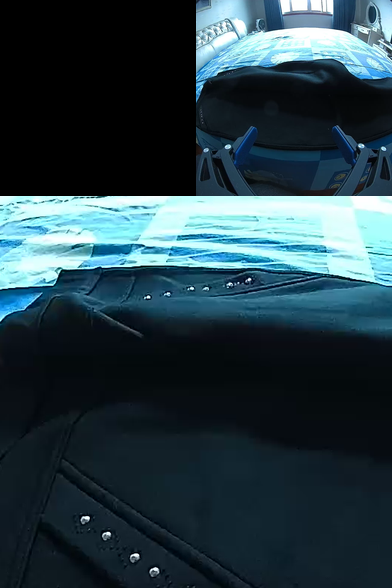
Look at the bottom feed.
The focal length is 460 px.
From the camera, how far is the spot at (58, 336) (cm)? roughly 27.5 centimeters
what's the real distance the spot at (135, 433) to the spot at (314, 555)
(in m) roughly 0.110 meters
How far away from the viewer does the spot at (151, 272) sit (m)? roughly 0.380 meters
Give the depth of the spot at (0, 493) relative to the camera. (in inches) roughly 8.8 inches
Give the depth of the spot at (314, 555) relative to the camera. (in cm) roughly 18.5 centimeters
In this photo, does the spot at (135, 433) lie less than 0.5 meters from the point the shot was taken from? yes
